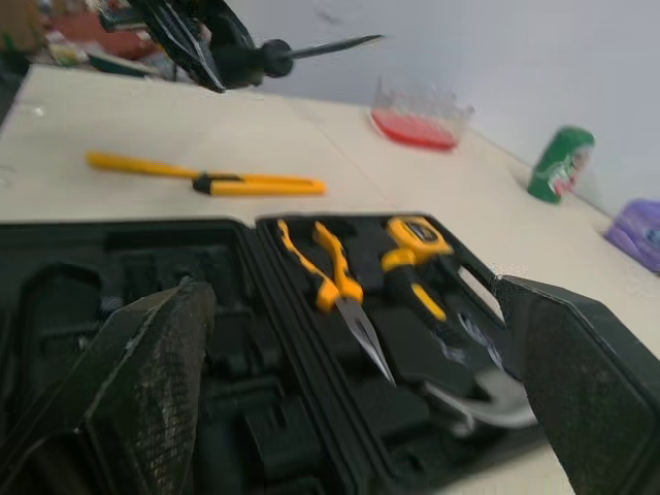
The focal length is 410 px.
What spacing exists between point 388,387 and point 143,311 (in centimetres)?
17.4

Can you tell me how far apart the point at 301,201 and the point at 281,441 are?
0.904 ft

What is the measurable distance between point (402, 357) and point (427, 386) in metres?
0.022

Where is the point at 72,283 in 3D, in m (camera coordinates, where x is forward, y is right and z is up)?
(0.247, -0.159, -0.020)

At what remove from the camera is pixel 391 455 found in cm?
19.7

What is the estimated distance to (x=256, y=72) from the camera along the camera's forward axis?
0.914 ft

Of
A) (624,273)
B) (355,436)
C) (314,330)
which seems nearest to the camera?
(355,436)

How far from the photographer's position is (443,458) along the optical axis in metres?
0.202

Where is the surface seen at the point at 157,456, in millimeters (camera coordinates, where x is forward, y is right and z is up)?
(63, -27, -32)

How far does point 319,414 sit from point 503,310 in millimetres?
129

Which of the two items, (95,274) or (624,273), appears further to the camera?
(624,273)

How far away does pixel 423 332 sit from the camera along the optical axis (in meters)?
0.265

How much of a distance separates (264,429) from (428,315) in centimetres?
13.7

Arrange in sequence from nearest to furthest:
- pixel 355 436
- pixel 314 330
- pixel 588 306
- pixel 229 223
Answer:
1. pixel 588 306
2. pixel 355 436
3. pixel 314 330
4. pixel 229 223

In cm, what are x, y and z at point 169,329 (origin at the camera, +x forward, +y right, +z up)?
(7.1, -2.9, -1.4)

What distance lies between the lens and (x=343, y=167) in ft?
1.723

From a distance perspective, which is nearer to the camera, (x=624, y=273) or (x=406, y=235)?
(x=406, y=235)

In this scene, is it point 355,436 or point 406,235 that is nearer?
point 355,436

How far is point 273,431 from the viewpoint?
0.624 feet

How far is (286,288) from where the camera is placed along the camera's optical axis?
0.858ft

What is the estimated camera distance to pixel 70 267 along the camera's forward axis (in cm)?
24.5

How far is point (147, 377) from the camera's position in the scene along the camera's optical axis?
0.062 metres

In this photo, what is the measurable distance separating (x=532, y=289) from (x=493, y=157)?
724 millimetres
